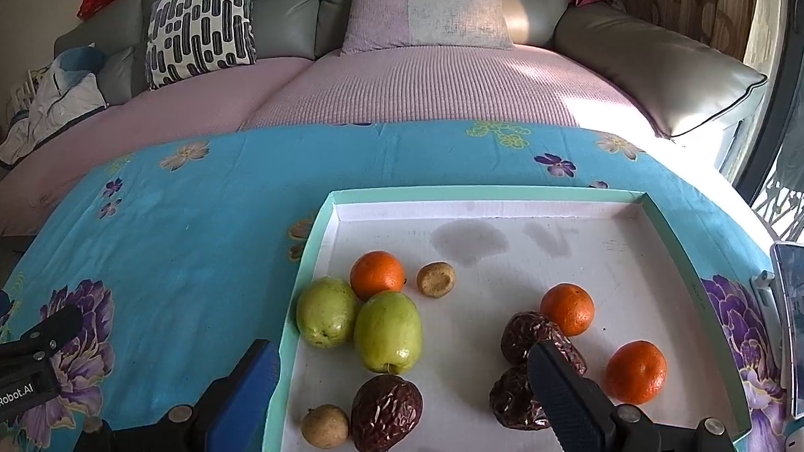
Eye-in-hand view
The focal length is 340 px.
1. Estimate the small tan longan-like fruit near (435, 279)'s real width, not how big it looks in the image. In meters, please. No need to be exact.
0.03 m
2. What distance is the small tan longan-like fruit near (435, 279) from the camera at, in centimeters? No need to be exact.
22 cm
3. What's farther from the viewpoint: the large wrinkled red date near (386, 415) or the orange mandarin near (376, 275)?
The orange mandarin
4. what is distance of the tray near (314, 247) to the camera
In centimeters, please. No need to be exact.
24 cm
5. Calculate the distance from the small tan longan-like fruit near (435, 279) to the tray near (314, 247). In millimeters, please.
90 mm
